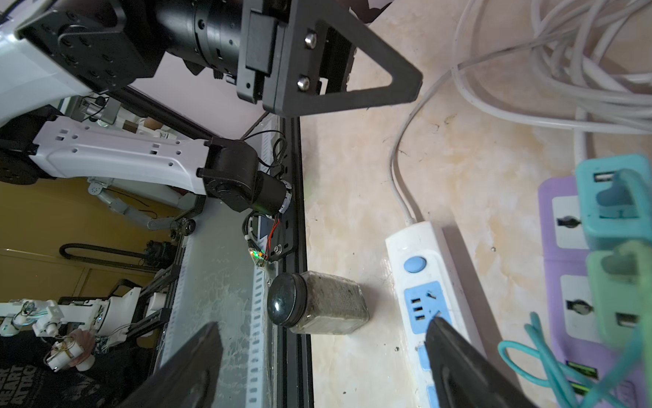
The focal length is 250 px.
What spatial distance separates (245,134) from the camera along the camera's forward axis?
72.4 centimetres

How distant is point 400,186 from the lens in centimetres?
30.2

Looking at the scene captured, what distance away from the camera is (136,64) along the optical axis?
0.183 metres

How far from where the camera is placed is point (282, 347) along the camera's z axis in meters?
0.351

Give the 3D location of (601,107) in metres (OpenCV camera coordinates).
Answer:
(0.196, -0.064, 0.175)

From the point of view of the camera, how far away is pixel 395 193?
0.943 feet

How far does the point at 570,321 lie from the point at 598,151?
125mm

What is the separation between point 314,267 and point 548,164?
0.913 ft

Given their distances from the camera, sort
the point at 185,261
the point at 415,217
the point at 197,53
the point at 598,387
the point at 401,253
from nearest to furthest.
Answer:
the point at 598,387
the point at 197,53
the point at 401,253
the point at 415,217
the point at 185,261

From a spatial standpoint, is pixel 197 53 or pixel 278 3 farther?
pixel 197 53

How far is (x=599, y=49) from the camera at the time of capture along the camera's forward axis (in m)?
0.204

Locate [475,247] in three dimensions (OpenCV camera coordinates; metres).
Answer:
(0.135, 0.036, 0.229)

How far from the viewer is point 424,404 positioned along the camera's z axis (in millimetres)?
196

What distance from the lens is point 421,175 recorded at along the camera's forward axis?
0.943 feet

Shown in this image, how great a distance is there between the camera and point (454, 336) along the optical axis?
0.083 meters

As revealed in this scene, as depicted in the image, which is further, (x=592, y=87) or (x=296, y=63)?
(x=592, y=87)

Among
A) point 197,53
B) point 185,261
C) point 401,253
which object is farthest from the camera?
point 185,261

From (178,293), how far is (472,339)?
711 millimetres

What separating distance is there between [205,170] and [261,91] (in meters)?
0.224

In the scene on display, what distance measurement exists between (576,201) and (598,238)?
0.173 feet

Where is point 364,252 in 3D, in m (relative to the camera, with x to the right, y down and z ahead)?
(0.047, 0.055, 0.310)

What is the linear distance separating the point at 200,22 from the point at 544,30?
0.982 ft

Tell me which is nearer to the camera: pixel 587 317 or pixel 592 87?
pixel 587 317
